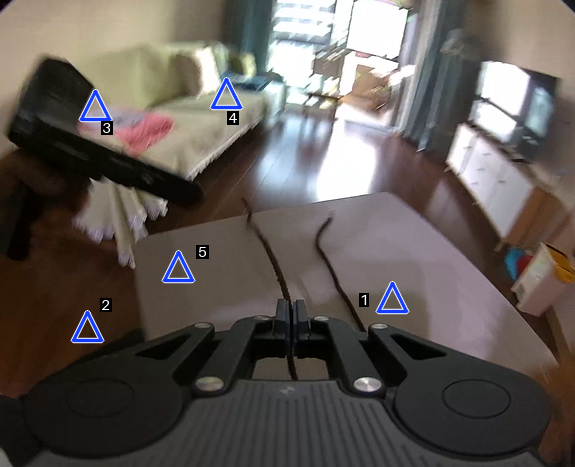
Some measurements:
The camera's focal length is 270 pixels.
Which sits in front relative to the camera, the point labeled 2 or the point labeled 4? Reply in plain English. The point labeled 2 is nearer the lens.
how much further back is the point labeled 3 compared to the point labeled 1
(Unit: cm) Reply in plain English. 90.0 centimetres more distance.
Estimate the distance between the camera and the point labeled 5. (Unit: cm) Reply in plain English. Its depth is about 25.3 centimetres.
